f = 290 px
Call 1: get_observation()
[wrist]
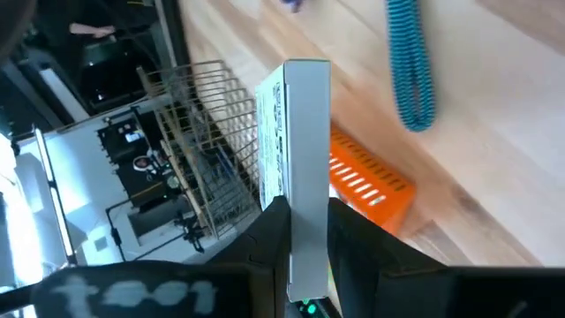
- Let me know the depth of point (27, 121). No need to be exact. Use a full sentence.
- Point (27, 121) lies at roughly 3.84 m from the camera.
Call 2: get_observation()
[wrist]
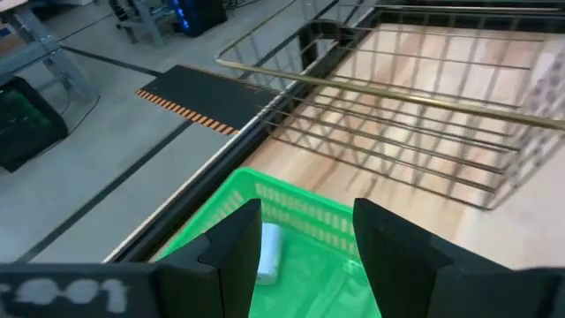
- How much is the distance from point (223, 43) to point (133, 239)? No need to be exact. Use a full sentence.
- Measured in 3D, the distance from point (223, 43) to point (133, 239) is 2.76 m.
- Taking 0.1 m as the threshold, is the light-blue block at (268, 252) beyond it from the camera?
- yes
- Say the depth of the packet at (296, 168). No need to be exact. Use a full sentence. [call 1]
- Looking through the camera, the packet at (296, 168) is about 0.09 m away.
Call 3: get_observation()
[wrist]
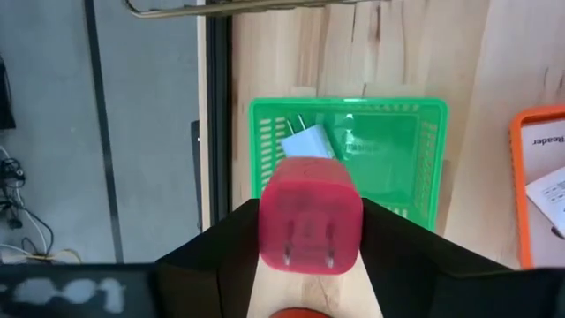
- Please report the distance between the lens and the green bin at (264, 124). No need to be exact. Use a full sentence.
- From the lens, the green bin at (264, 124) is about 0.26 m away.
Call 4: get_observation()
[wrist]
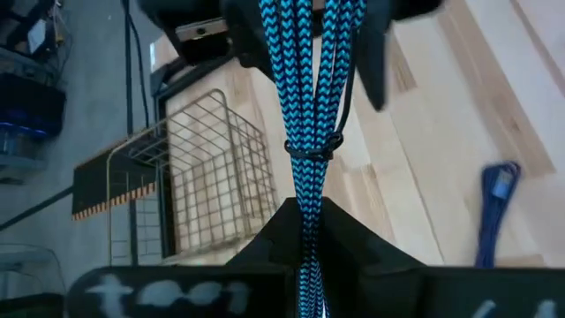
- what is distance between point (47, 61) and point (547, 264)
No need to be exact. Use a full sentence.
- Going straight from point (47, 61) to point (547, 264) covers 4.36 m.
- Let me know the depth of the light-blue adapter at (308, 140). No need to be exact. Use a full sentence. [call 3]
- Relative to the camera, the light-blue adapter at (308, 140) sits at a depth of 0.25 m.
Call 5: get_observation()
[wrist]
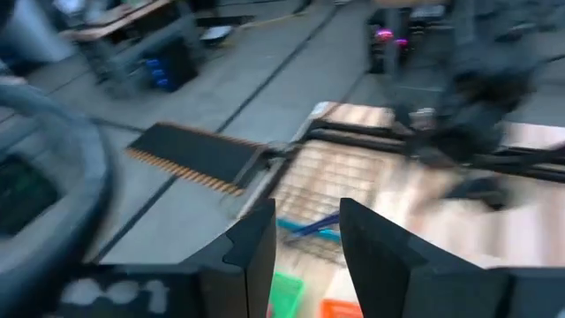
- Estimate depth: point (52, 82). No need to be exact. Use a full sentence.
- The estimated depth of point (52, 82) from the camera is 4.28 m.
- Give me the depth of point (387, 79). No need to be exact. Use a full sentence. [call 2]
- The camera is separated from point (387, 79) by 0.40 m.
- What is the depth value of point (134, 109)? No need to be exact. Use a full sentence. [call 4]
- In camera coordinates, point (134, 109) has a depth of 2.22 m.
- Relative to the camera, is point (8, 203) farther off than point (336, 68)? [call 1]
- yes
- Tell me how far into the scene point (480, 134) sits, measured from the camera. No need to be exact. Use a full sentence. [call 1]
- The z-distance from the camera to point (480, 134) is 0.16 m.
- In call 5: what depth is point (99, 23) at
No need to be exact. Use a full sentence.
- Looking through the camera, point (99, 23) is about 2.84 m away.
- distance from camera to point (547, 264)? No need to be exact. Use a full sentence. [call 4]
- The distance between the lens and point (547, 264) is 0.29 m.
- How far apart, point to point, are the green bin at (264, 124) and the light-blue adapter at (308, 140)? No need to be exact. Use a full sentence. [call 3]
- The green bin at (264, 124) and the light-blue adapter at (308, 140) sit about 0.04 m from each other.
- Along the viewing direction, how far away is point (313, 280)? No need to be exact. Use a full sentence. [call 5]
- Point (313, 280) appears at a camera distance of 0.56 m.
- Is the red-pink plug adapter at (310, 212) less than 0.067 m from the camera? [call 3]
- no
